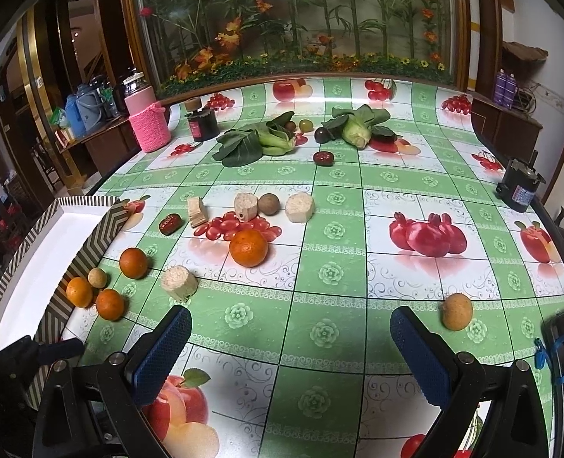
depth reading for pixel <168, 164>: 396 millimetres
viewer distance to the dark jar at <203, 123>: 422 millimetres
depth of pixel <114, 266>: 232 millimetres
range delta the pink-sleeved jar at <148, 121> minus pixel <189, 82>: -703 millimetres
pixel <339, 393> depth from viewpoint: 124 millimetres
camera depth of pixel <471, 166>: 291 millimetres
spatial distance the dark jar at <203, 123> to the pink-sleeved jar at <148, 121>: 135 millimetres
